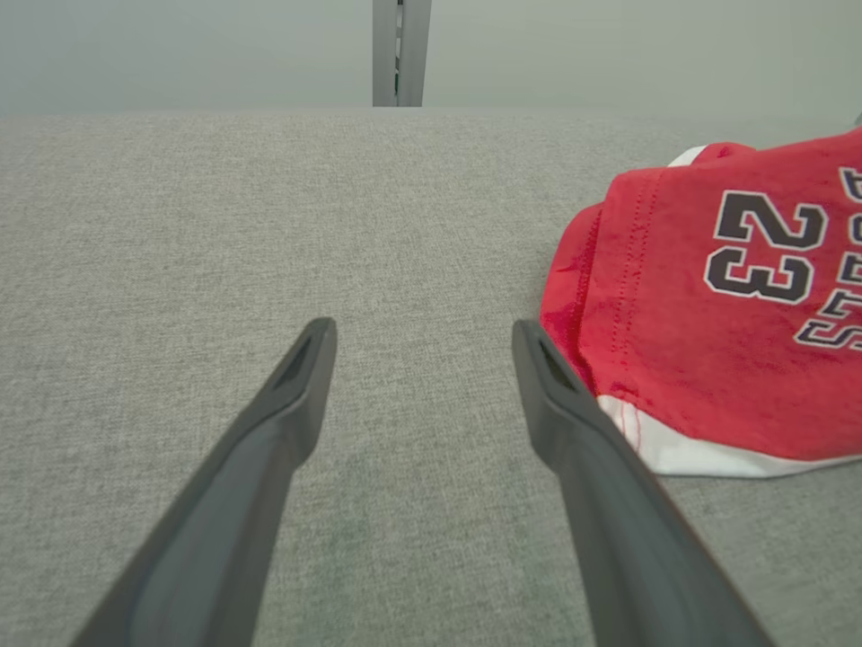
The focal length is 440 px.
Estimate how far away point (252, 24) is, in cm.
52.6
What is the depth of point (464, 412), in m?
0.150
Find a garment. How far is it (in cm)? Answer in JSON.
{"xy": [764, 313], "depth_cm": 14.4}
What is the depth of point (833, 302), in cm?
13.7
